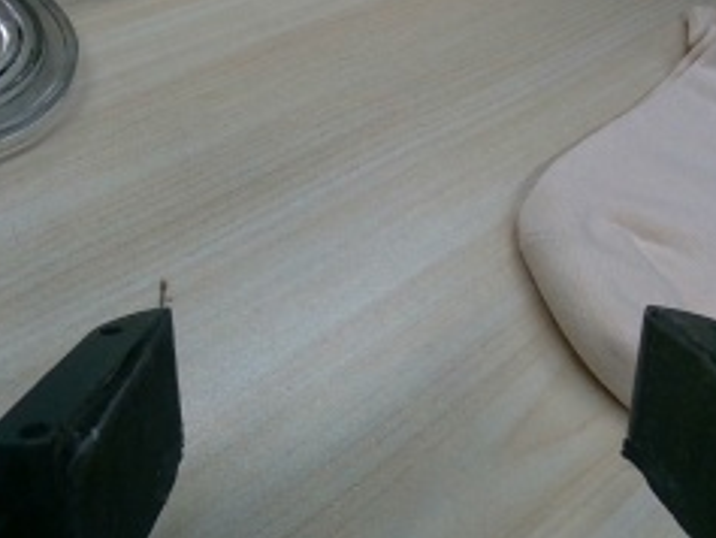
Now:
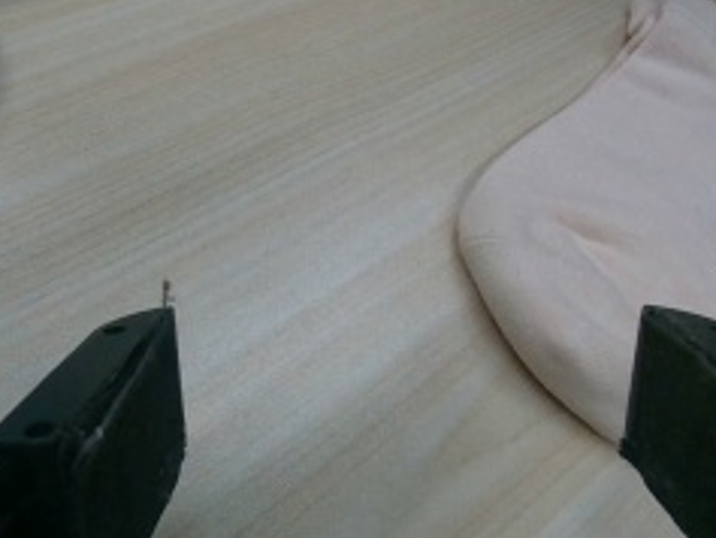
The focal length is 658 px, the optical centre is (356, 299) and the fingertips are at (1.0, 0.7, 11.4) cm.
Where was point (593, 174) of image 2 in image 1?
[653, 178]
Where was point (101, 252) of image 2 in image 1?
[183, 242]
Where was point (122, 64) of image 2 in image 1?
[199, 64]
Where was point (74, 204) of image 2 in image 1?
[157, 196]
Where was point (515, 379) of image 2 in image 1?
[575, 372]
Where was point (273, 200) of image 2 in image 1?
[344, 195]
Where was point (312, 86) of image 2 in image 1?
[378, 85]
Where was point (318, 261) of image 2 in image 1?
[389, 254]
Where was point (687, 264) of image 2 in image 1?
out of view
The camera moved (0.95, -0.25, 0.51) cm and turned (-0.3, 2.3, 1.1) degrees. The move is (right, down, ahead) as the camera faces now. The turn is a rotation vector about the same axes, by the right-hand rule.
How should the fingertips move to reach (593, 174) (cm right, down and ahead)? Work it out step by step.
Match in image 1: (653, 178)
Lens distortion: small
With the camera's turn undone = (653, 178) rotated by (0.3, -2.3, -1.1) degrees = (620, 171)
Shift in x = 620 − 593 = 27 px
Pixels from centre = 620 − 356 = 264 px
Depth = (focal length × move right − pixels from centre × move ahead) / shift = (658 × 0.95 − 264 × 0.51) / 27 = (625.1 − 134.64) / 27 = 490.46 / 27 = 18.2 cm
Right of the camera = (x − centre x) × depth / focal length = (593 − 356) × 18.2 / 658 = 6.6 cm
Down from the camera = (y − centre y) × depth / focal length = (174 − 299) × 18.2 / 658 = -3.5 cm
From the fingertips = (right, down, depth) − fingertips = (6.6, -3.5, 18.2) − (1.0, 0.7, 11.4) = (5.6, -4.2, 6.8) cm
Would the fingertips close on that exact spot? no
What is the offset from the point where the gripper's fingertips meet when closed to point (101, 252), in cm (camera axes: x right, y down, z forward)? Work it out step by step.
Match in image 1: (183, 242)
Lens distortion: small
With the camera's turn undone = (183, 242) rotated by (0.3, -2.3, -1.1) degrees = (153, 241)
Shift in x = 153 − 101 = 52 px
Pixels from centre = 153 − 356 = -203 px
Depth = (focal length × move right − pixels from centre × move ahead) / shift = (658 × 0.95 − (-203) × 0.51) / 52 = (625.1 − (-103.53)) / 52 = 728.63 / 52 = 14.0 cm
Right of the camera = (x − centre x) × depth / focal length = (101 − 356) × 14.0 / 658 = -5.4 cm
Down from the camera = (y − centre y) × depth / focal length = (252 − 299) × 14.0 / 658 = -1.0 cm
From the fingertips = (right, down, depth) − fingertips = (-5.4, -1.0, 14.0) − (1.0, 0.7, 11.4) = (-6.4, -1.7, 2.6) cm
Would the fingertips close on that exact spot? no
